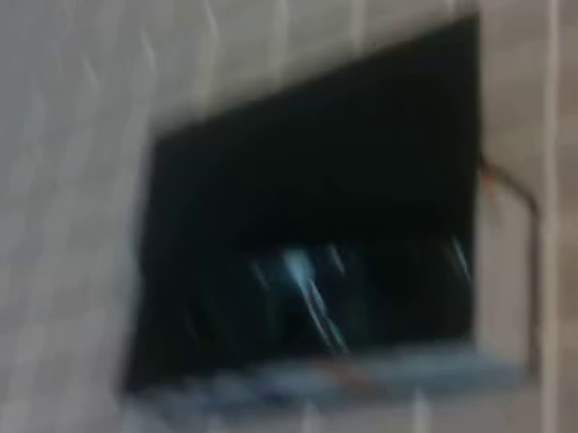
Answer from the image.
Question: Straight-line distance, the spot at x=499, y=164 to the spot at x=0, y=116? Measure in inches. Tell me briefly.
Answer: 15.0 inches or so.

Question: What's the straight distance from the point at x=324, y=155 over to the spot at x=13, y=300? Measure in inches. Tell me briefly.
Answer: Close to 10.1 inches.

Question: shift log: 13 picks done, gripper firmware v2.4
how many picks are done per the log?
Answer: 13 picks

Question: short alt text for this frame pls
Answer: Blurry black panel against a pale tiled-looking surface

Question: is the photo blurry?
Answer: Yes, quite blurry.

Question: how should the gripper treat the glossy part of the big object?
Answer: Avoid dragging the jaws across it, since a shiny surface can scratch.

